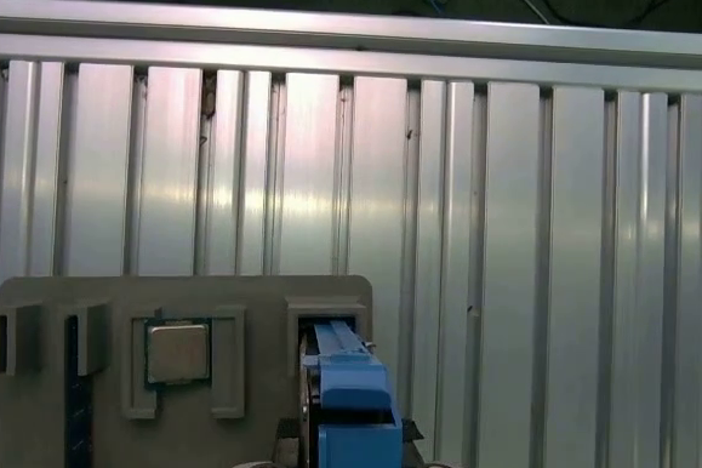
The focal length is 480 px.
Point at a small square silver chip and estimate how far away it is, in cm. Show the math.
Pixel: (180, 352)
Edge pixels: (147, 352), (209, 352)
Apparent span = 209 - 147 = 62 px
Real span ≈ 3.2 cm
Distance from the camera = focal length * real span / apparent span = 480 * 3.2 / 62 = 24.8 cm
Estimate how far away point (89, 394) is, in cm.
26.0
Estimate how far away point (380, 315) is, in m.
0.276
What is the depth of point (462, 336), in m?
0.278
